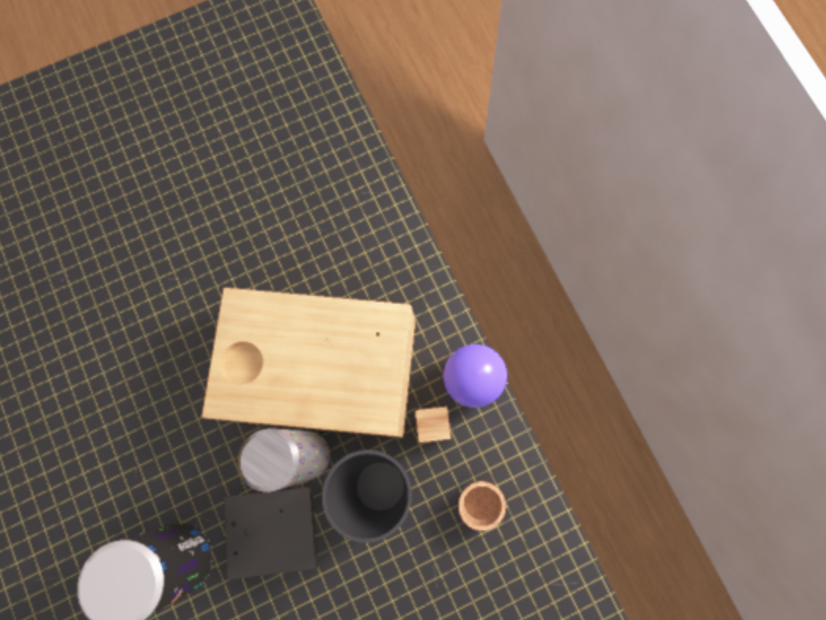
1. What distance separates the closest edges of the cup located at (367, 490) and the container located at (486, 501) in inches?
2.1
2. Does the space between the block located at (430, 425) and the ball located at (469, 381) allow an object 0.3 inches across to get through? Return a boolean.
true
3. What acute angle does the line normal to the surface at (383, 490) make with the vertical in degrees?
0
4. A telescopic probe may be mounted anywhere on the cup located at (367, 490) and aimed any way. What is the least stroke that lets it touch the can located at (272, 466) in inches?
0.8
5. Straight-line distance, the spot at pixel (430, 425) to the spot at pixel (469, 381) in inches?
2.6
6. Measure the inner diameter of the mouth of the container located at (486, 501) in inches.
1.6
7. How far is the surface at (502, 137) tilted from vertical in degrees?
0
